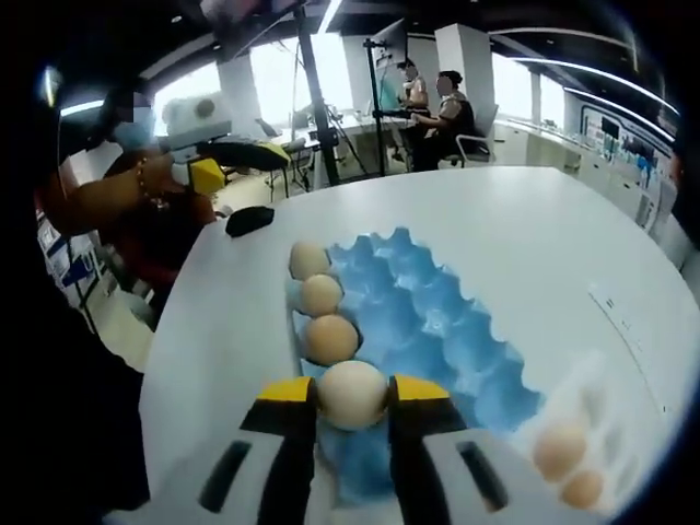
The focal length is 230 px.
does the point at (345, 389) sit closer to the lens than the point at (520, 213) does
(yes/no) -> Yes.
Give the depth of the point at (254, 269) relative to the camera. Tell me briefly. -> About 29.3 cm.
Tell me how far into the scene the point at (406, 175) sits, measured from the camera. Tell me briefly. -> Somewhere near 50.1 cm.
Tell me which of the point at (430, 364) and the point at (496, 130) sits nearer to the lens. Tell me briefly. -> The point at (430, 364) sits closer.
What's the z-distance of the point at (432, 377) from the camera? Tell me briefly. -> About 13.6 cm from the camera.
In the actual world, the point at (254, 269) is how far from the point at (406, 175)? Tell me briefly. -> Approximately 39.9 cm.
